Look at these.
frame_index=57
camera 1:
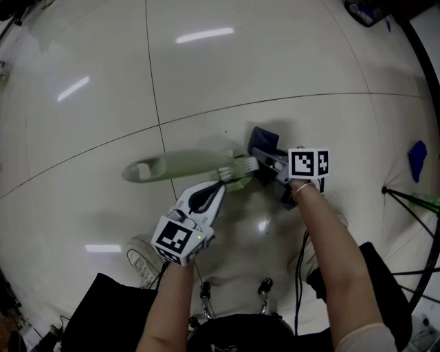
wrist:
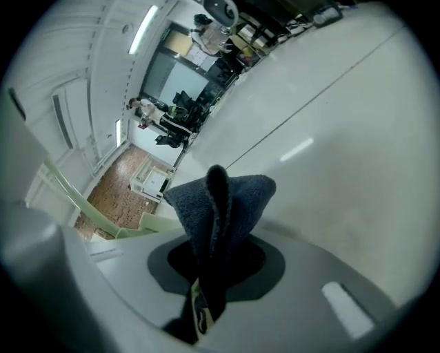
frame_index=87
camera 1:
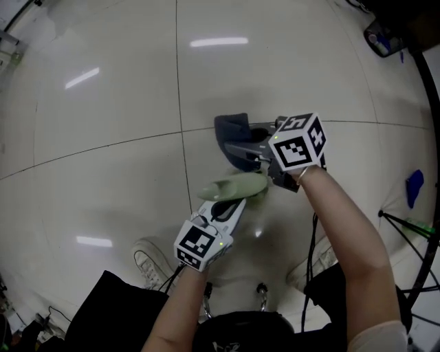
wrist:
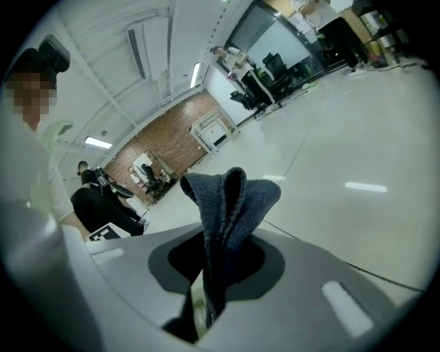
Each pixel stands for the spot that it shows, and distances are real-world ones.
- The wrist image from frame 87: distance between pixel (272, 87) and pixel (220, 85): 8.8 ft
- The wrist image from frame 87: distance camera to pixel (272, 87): 5.5 ft
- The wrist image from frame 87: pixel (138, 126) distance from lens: 10.2 ft
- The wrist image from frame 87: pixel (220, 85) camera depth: 11.3 ft
